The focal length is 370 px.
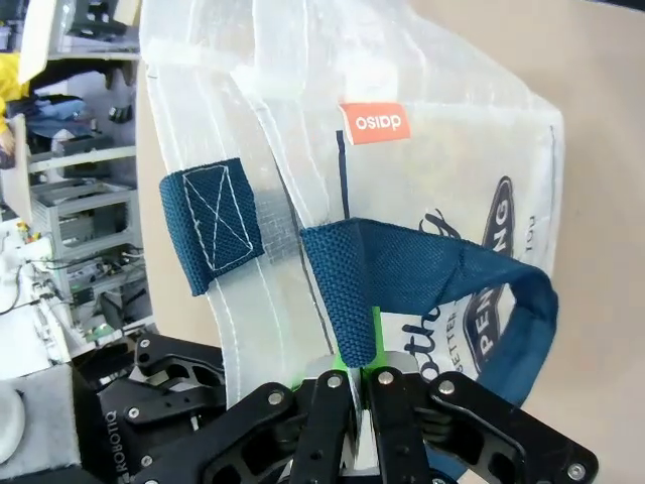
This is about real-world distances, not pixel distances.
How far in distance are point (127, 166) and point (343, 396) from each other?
2404 millimetres

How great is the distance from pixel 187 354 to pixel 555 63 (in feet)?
1.22

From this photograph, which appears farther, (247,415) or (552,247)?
(552,247)

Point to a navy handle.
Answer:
(423, 273)

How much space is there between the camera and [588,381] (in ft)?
1.00

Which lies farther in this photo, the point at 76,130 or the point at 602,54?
the point at 76,130

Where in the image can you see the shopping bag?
(454, 171)

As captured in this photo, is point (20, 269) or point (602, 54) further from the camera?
point (20, 269)

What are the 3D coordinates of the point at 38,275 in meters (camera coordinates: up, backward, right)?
(-0.169, -1.836, -1.818)

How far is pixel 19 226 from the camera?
5.923ft

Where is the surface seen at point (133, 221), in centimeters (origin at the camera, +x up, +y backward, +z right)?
(17.7, -210.3, -120.2)

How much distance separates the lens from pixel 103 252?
6.792 feet

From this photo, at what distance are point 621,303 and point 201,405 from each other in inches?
14.59

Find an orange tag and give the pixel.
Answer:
(373,121)

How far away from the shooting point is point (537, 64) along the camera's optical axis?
269mm

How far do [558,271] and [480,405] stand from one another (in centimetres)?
29.0

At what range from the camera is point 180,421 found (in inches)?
5.74

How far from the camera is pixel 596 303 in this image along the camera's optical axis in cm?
28.9

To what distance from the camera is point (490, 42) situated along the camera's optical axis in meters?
0.29

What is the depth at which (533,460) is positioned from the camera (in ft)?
0.21
